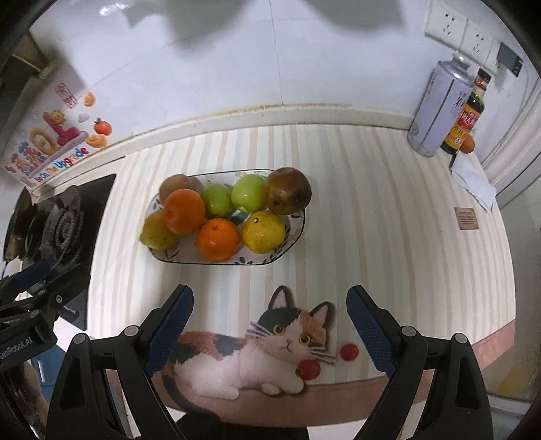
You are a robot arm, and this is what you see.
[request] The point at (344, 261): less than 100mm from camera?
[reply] No
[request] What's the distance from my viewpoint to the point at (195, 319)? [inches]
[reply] 11.4
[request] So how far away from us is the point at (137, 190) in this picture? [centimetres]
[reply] 39.8
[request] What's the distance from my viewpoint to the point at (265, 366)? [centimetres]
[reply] 25.3
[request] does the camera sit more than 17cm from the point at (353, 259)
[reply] Yes
